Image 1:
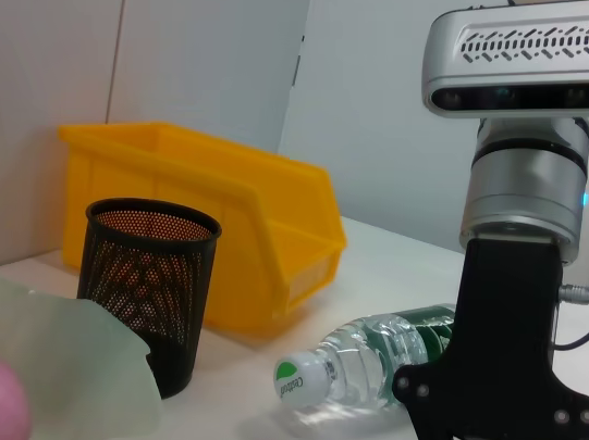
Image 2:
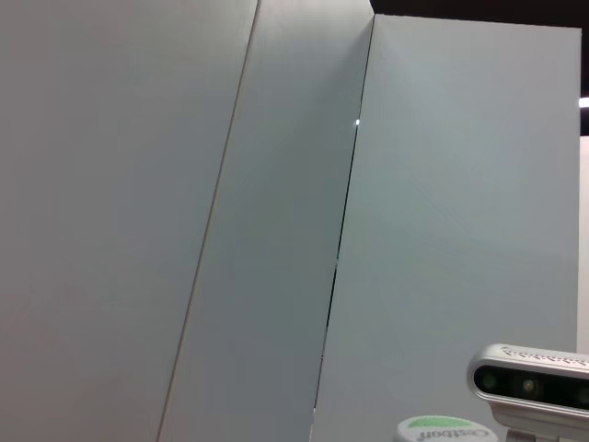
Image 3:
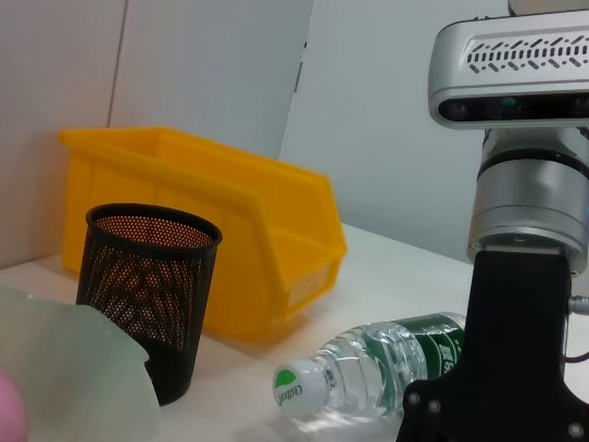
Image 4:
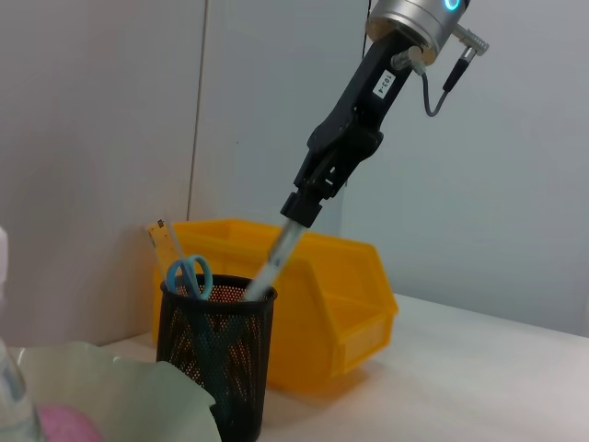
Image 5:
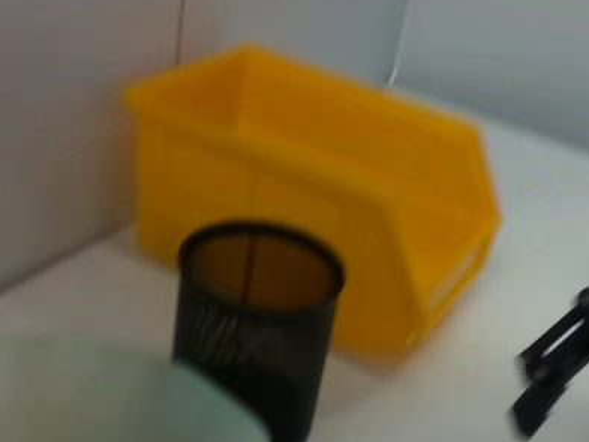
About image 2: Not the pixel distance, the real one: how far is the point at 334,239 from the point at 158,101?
503 mm
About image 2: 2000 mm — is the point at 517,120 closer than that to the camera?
Yes
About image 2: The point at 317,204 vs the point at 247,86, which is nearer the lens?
The point at 247,86
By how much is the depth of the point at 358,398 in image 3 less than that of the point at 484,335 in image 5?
188 mm
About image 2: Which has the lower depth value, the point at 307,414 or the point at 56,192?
The point at 56,192
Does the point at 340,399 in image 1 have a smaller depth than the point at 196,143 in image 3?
Yes
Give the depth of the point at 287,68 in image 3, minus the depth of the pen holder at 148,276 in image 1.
543 mm
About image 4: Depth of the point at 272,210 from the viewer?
773 mm
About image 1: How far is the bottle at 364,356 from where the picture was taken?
416 mm
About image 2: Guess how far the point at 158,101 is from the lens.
548 mm
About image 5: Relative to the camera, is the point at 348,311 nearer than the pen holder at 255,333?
No
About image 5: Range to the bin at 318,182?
510 mm
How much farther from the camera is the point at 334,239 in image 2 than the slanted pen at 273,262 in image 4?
572 mm
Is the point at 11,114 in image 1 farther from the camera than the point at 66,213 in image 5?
No
